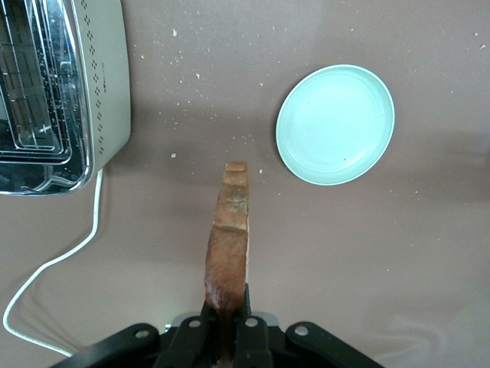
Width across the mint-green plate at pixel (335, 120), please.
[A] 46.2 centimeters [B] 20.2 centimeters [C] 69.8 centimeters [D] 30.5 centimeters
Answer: B
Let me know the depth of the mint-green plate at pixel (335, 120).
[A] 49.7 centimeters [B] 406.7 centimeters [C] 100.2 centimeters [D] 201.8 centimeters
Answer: A
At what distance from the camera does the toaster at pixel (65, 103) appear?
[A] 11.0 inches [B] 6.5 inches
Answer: A
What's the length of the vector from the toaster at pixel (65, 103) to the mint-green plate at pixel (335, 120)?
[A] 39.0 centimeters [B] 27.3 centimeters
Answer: A
